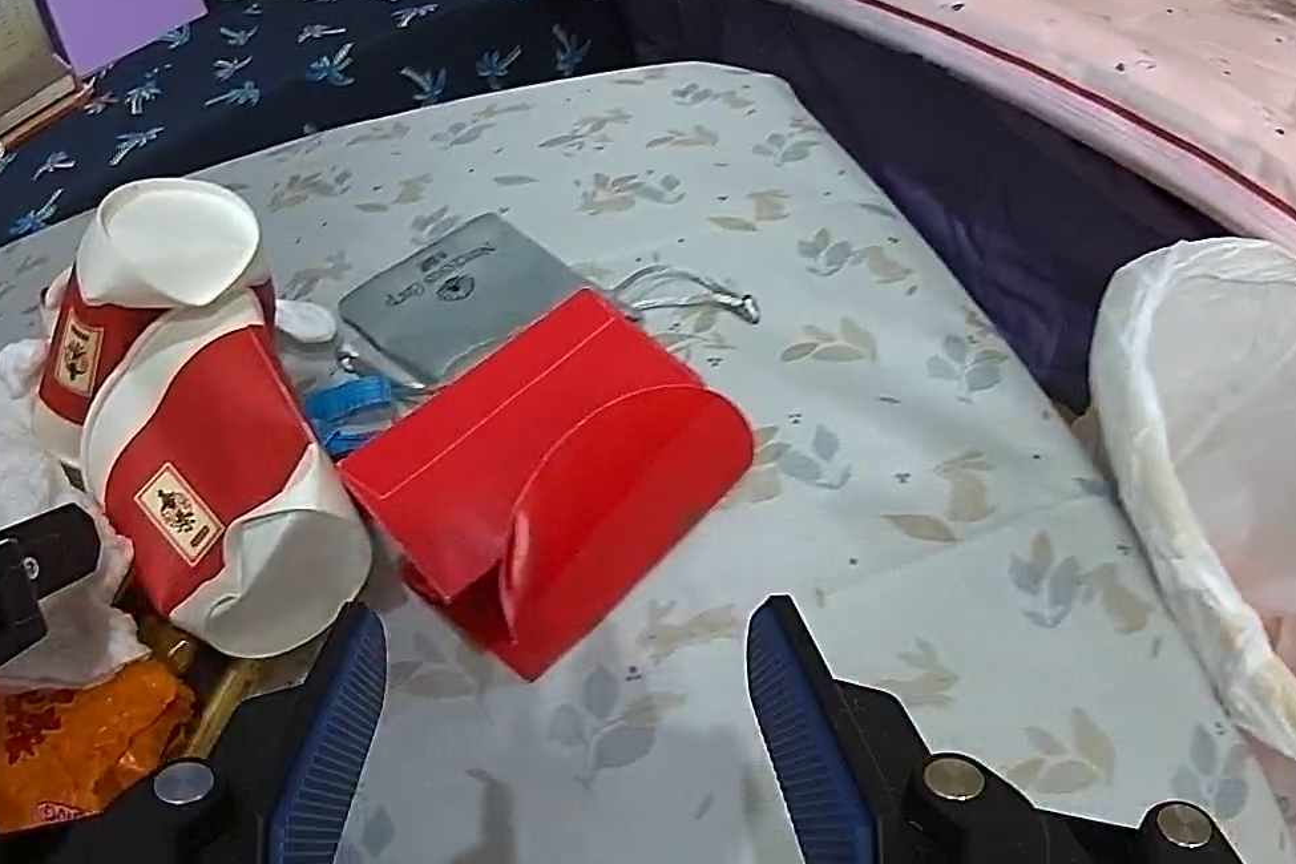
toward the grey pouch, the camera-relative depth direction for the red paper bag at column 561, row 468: farther
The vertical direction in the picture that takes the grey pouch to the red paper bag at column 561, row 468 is down.
